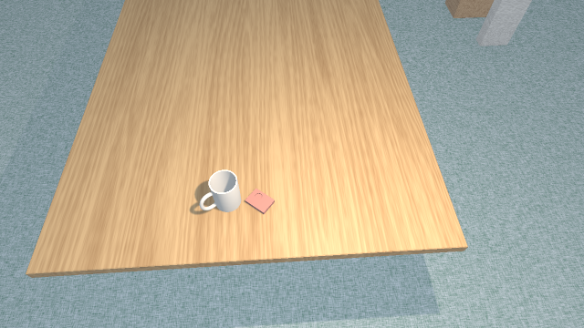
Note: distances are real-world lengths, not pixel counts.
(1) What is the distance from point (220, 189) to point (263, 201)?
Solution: About 121 mm
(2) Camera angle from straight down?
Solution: About 36°
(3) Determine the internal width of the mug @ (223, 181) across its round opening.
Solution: About 65 mm
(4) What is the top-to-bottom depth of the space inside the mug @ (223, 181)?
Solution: About 92 mm
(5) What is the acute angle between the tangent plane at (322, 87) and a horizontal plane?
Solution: About 0°
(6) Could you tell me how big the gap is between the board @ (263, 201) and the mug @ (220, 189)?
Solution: About 11 mm
